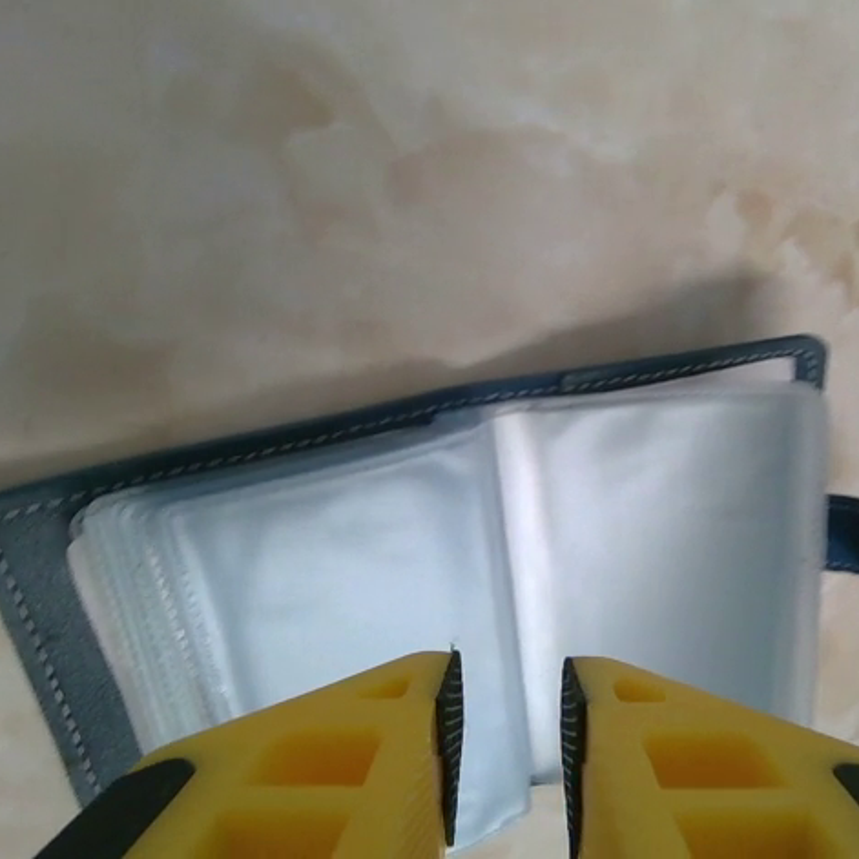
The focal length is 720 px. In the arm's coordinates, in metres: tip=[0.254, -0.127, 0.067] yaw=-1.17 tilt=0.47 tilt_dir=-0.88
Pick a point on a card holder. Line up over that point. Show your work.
Card holder: pixel (648, 513)
Going straight down, the gripper lands at: (407, 544)
Offset right in the picture ~ 0.048 m
Offset up in the picture ~ -0.001 m
Picture right, in the arm's axes = (cos(yaw), sin(yaw)) = (cos(-1.17), sin(-1.17)) = (0.390, -0.921)
Picture up, in the arm's axes = (-sin(yaw), cos(yaw)) = (0.921, 0.390)
Move = offset right * picture right + offset up * picture up = 0.048 * (0.390, -0.921) + (-0.001) * (0.921, 0.390) = (0.018, -0.045) m
Goal = tip + move = (0.254, -0.127) + (0.018, -0.045) = (0.272, -0.172) m
Length of the move = sqrt(0.018**2 + (-0.045)**2) = 0.048 m
Already lined up (within 0.02 m)? 0.048 >= 0.02, so no
